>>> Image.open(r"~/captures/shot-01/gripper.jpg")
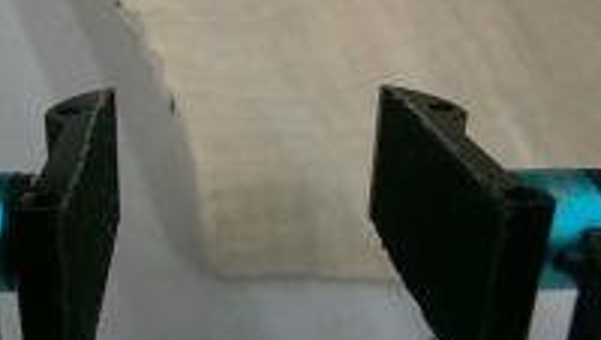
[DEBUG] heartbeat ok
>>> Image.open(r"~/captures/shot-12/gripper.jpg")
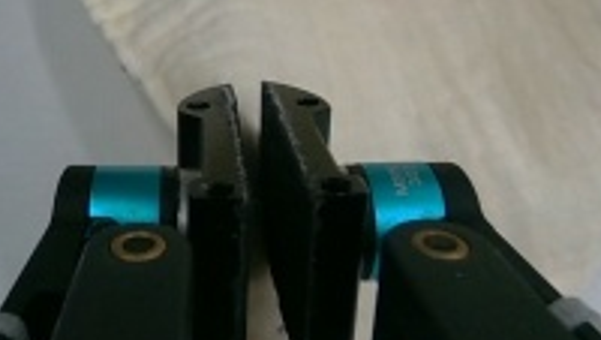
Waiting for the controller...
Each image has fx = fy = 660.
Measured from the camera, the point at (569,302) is 7 cm away.
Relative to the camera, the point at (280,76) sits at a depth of 17 cm.
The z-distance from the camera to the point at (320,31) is 18 cm.
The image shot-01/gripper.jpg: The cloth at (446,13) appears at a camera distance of 18 cm.
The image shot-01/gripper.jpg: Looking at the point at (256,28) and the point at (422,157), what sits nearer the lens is the point at (422,157).
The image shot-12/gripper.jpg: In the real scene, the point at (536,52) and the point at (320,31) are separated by 6 cm, point to point.
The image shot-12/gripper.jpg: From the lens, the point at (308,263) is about 8 cm away.
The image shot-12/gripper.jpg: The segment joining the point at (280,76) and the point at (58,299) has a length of 10 cm.
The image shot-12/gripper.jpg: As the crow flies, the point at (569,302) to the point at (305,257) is 3 cm.
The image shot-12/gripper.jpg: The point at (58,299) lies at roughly 7 cm from the camera.
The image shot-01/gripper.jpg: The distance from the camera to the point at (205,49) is 17 cm.
